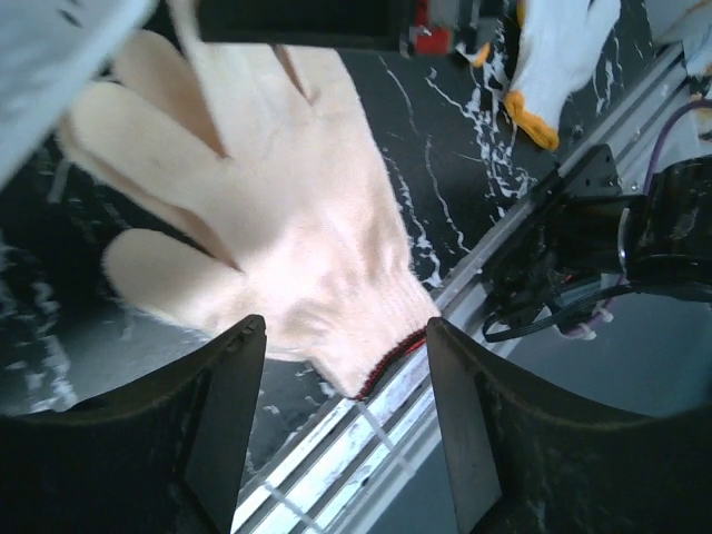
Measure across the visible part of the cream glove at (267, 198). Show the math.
Physical span ≈ 14.4 cm
Opposite edges: (105, 258), (380, 157)
Span in the image = √((380 − 105)² + (258 − 157)²) = 293 px
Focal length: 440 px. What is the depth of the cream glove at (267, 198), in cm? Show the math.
Depth = focal length × physical span ÷ span in the image = 440 × 14.4 ÷ 293 = 21.6 cm
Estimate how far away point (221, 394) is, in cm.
10.0
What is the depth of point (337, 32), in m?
0.120
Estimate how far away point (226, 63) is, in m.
0.179
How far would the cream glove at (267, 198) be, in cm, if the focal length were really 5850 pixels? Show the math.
Depth = focal length × physical span ÷ span in the image = 5850 × 14.4 ÷ 293 = 287.5 cm
